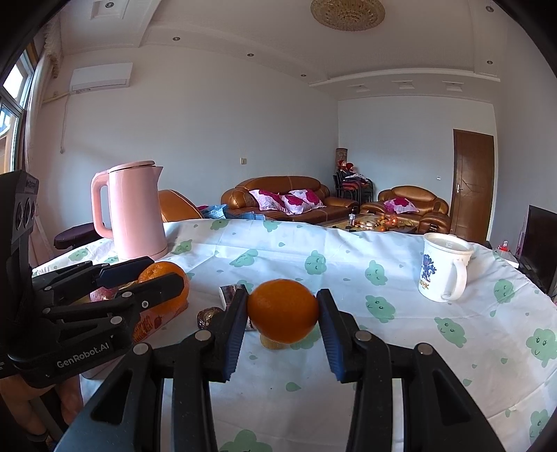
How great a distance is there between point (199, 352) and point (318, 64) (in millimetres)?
3975

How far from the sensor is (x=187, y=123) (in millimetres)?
2232

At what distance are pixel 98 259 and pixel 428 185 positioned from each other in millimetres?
4441

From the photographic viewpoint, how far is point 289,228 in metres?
0.48

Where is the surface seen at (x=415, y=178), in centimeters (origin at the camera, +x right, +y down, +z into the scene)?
(257.0, -117.8, 340.0)

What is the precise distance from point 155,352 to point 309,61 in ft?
12.80

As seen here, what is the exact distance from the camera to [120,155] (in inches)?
69.73

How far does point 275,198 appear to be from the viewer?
104.78 inches

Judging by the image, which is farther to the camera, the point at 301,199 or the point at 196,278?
the point at 301,199

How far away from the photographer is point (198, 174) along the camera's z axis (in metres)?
2.53

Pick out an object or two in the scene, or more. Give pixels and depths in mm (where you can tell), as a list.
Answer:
- cloud-print tablecloth (409,328): 227 mm
- white mug (442,271): 259 mm
- small packet (229,292)

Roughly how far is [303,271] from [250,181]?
2.67 metres

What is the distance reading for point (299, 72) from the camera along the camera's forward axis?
2958 mm

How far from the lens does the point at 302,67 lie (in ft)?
9.12

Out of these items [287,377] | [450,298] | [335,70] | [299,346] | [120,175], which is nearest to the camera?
[287,377]

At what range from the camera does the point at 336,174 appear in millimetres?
4195

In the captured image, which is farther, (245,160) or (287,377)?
(245,160)

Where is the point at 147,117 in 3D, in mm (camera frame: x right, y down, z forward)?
(-1578, -1448, 1856)
